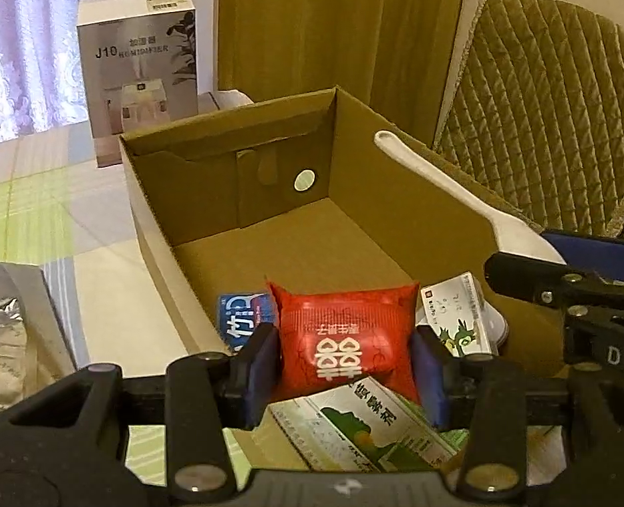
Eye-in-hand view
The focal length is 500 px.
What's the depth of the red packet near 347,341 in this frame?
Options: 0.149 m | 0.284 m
0.149 m
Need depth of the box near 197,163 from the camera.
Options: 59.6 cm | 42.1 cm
42.1 cm
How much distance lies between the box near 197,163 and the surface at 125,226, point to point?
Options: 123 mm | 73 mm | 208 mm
123 mm
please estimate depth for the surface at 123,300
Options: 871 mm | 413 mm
413 mm
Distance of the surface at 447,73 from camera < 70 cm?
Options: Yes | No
No
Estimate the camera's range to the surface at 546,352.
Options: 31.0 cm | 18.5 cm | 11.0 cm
31.0 cm
